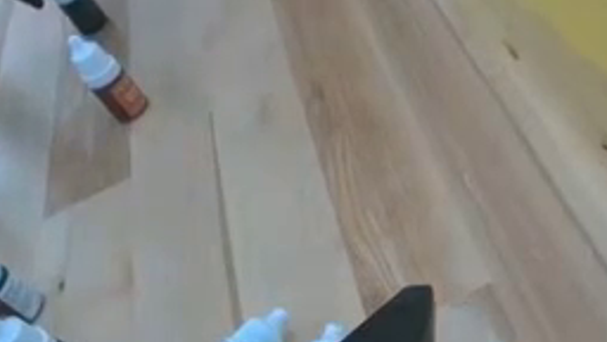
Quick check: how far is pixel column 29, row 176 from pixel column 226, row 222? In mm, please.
140mm.
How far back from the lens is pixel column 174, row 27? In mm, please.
466mm.
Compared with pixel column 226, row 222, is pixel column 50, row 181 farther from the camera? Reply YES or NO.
YES.
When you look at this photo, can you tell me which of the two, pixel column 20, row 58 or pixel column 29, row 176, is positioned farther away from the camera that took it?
Pixel column 20, row 58.
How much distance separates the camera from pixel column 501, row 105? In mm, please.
300mm.
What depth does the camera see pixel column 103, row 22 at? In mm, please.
508mm.
